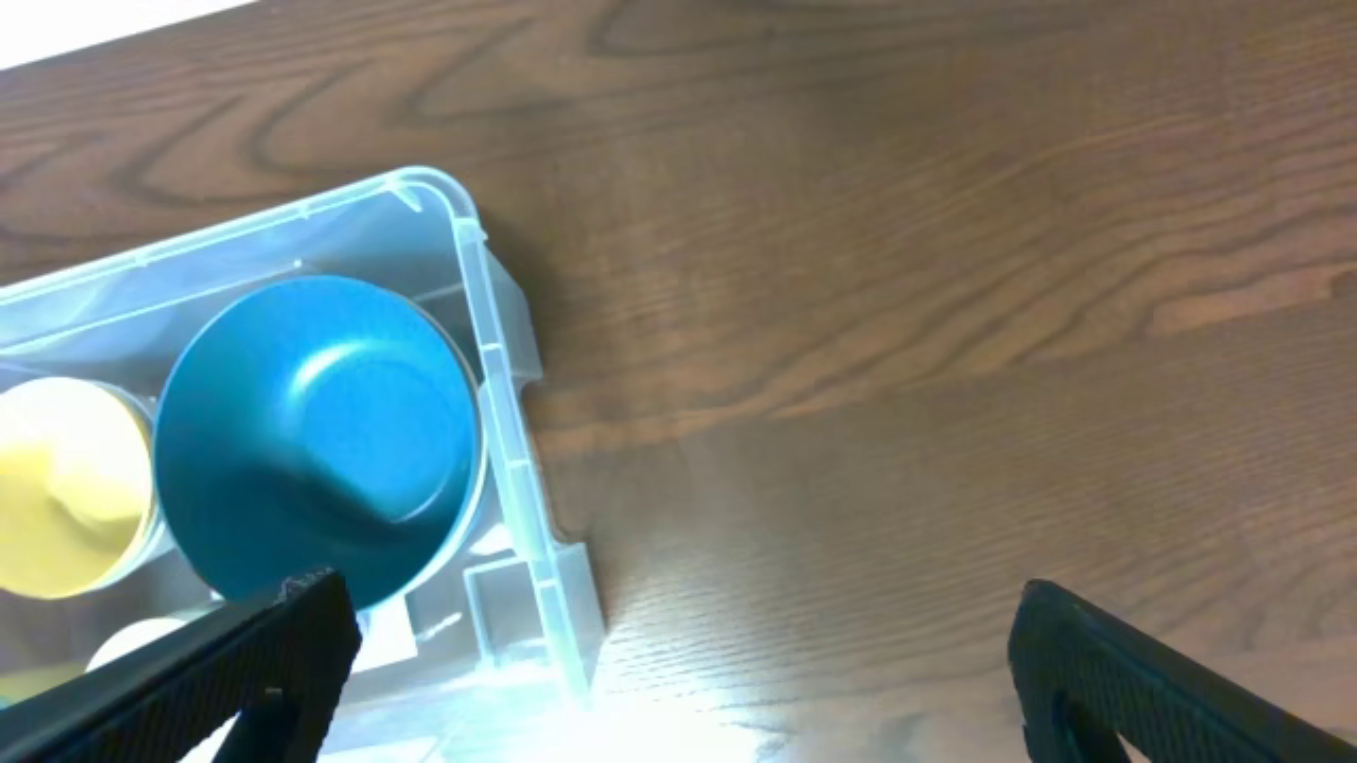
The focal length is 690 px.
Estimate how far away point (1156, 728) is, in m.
0.065
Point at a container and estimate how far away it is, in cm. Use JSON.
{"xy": [478, 653], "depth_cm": 41.3}
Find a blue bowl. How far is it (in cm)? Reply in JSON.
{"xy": [319, 448], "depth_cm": 39.5}
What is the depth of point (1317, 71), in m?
0.395
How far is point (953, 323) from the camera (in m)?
0.404
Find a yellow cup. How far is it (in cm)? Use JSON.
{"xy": [81, 528], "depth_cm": 39.7}
